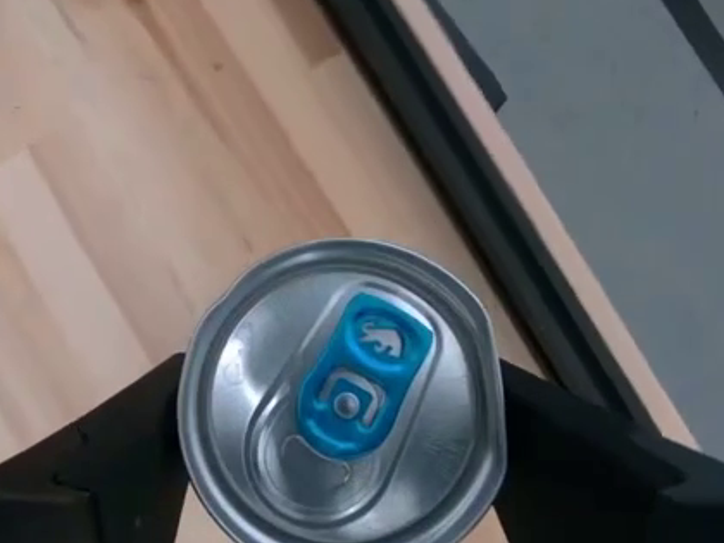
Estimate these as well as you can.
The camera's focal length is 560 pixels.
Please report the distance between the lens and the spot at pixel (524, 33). approximately 96.9cm
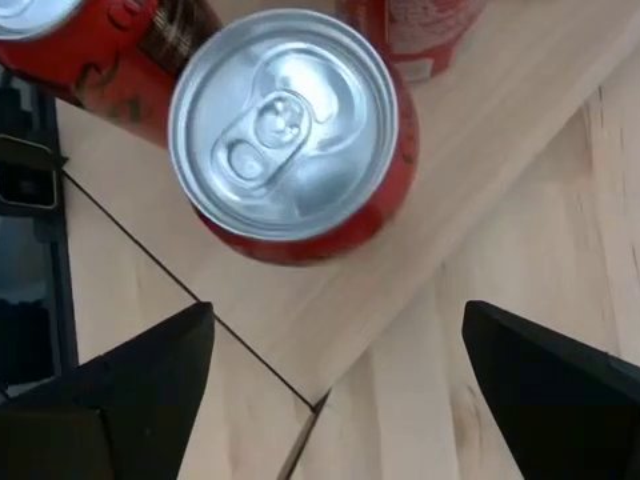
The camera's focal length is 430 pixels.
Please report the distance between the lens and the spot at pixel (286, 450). approximately 26.1cm
